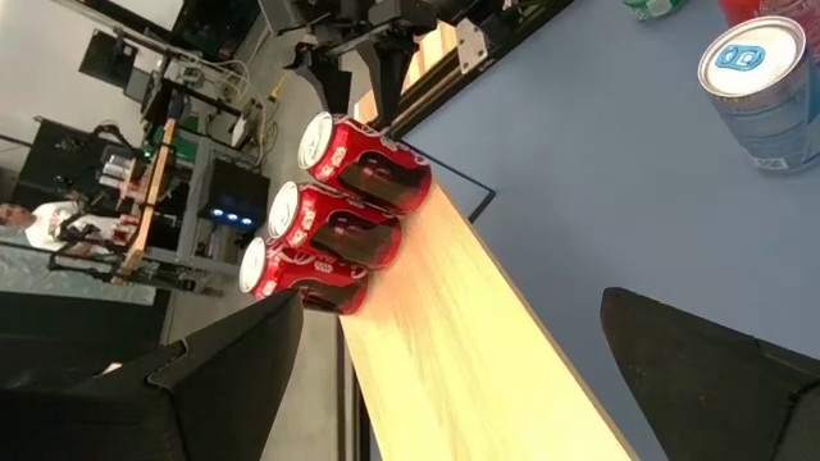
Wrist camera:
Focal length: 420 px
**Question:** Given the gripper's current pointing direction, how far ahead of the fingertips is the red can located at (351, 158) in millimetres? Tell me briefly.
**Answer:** Estimated 264 mm.

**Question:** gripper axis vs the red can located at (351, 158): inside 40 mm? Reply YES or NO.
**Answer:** NO

